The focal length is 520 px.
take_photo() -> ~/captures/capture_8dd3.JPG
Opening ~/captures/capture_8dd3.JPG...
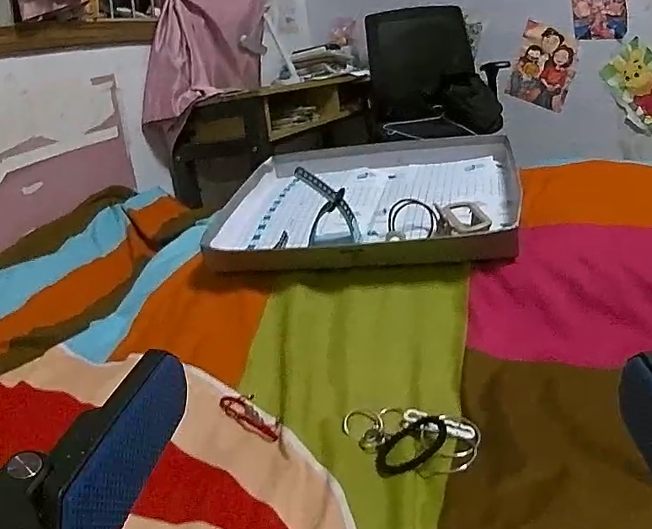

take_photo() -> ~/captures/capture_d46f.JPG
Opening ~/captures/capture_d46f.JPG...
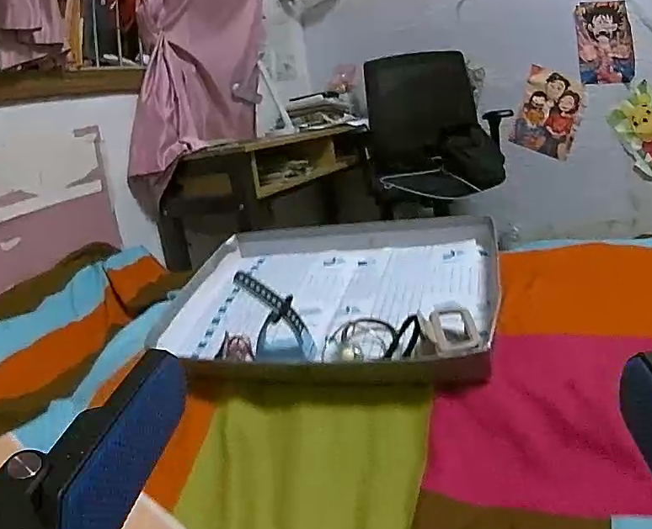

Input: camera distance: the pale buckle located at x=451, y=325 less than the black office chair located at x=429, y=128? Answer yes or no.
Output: Yes.
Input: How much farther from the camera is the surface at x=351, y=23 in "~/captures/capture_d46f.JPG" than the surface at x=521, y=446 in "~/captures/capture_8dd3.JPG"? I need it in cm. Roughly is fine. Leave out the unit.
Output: 193
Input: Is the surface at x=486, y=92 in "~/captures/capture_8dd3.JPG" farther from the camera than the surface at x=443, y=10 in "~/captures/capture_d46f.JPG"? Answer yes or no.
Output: No.
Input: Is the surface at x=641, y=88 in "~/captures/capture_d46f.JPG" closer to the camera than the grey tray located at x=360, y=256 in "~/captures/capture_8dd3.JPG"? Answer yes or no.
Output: No.
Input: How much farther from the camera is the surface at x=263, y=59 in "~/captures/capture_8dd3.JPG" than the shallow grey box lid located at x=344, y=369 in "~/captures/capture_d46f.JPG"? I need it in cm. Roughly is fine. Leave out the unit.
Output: 157
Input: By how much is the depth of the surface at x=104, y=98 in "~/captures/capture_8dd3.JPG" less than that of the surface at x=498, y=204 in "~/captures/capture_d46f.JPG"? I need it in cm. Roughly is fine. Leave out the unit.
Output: 90
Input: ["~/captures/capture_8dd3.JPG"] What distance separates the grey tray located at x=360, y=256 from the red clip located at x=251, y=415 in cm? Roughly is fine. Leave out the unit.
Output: 19
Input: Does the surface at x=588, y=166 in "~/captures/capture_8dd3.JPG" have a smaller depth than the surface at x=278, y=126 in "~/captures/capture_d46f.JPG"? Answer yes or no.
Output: Yes.
